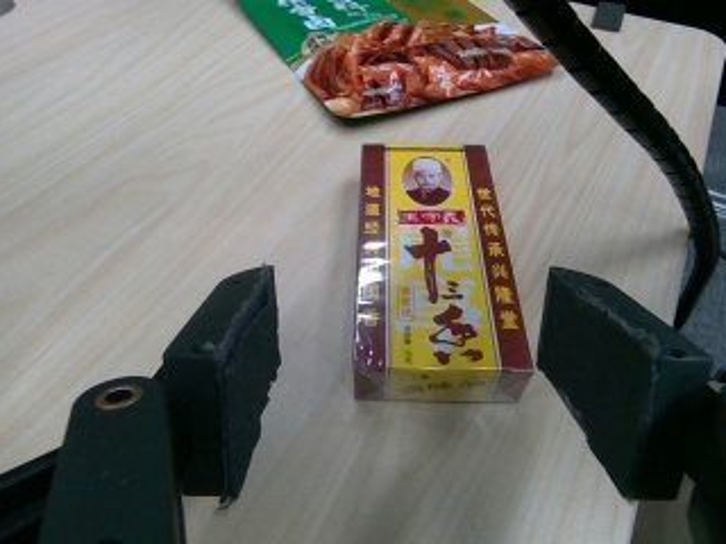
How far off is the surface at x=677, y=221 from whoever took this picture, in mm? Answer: Around 234 mm.
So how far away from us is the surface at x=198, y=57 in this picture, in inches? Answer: About 13.2 in from the camera.
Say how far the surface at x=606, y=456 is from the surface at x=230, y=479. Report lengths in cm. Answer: About 6.1 cm, straight-line.
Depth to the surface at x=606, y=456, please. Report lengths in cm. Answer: 8.1 cm or so.
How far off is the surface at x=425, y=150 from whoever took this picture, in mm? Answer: That's 228 mm.
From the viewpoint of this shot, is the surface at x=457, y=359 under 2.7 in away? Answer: No.
